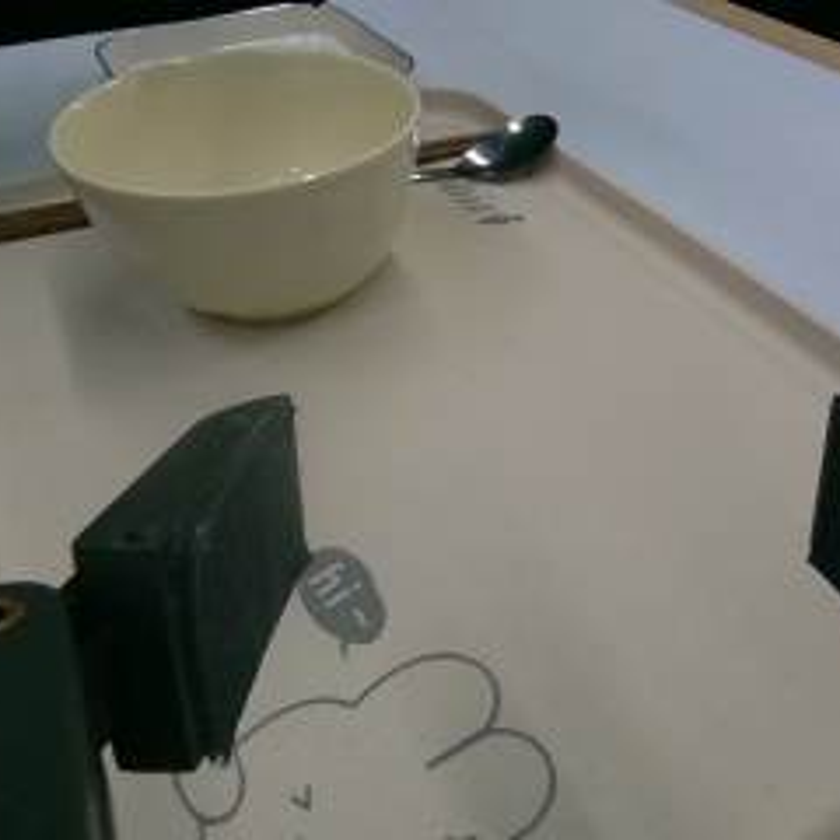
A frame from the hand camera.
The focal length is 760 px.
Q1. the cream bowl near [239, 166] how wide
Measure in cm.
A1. 10.2 centimetres

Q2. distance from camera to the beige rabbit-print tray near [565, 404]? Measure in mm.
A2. 250 millimetres

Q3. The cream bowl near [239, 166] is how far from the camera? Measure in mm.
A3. 315 millimetres

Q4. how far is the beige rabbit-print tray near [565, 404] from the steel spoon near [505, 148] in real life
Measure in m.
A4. 0.162 metres

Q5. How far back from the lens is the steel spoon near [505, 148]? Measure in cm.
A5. 35.4 centimetres

